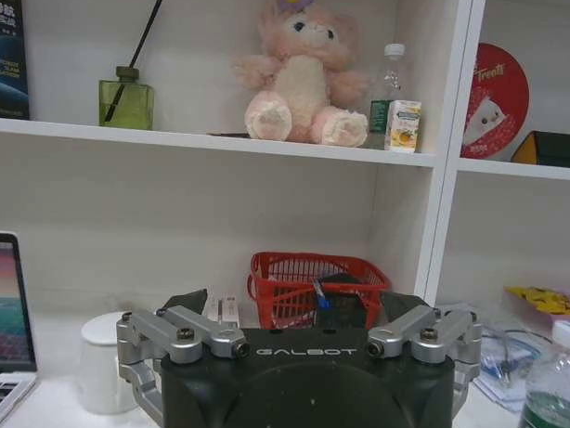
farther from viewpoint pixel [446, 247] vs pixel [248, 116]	pixel [446, 247]
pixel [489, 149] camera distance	0.711 m
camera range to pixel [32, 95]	0.680 m
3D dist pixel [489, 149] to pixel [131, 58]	0.716 m
